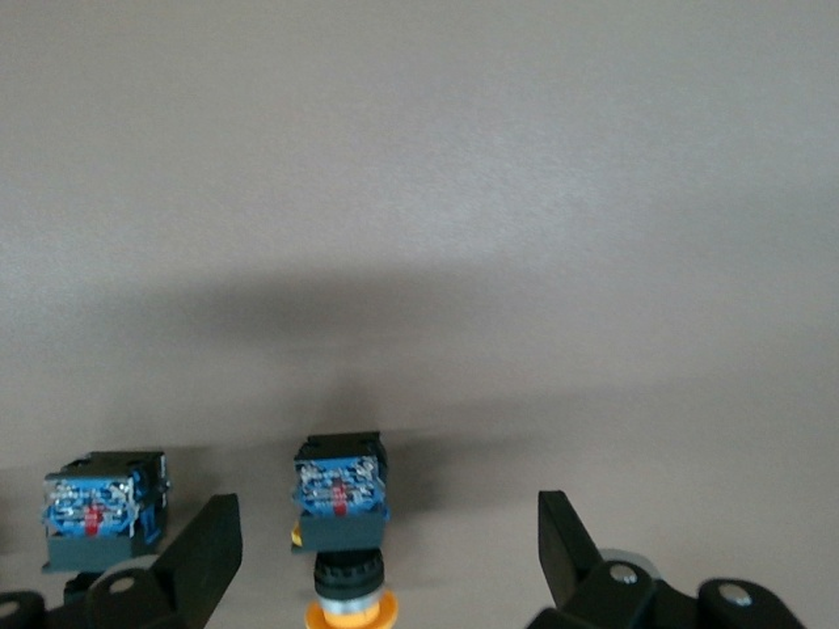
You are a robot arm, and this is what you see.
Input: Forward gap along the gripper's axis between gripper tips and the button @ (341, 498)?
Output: roughly 3.6 cm
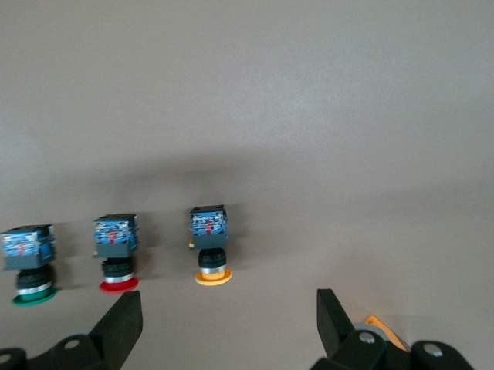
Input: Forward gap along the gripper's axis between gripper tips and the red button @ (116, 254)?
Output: roughly 13.8 cm
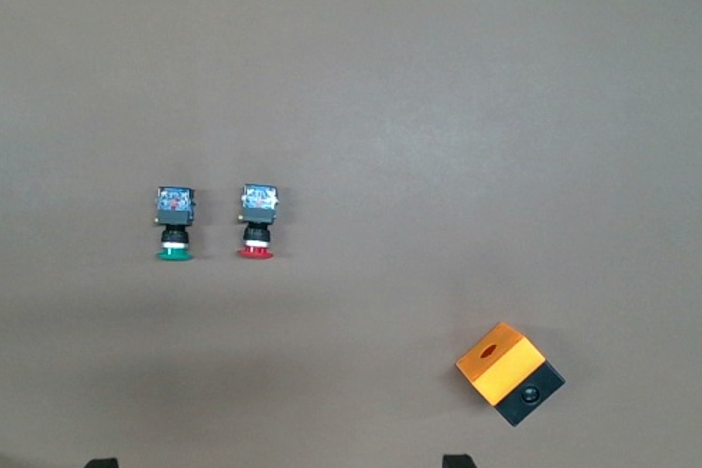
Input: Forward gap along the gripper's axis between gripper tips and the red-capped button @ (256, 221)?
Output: roughly 43.5 cm
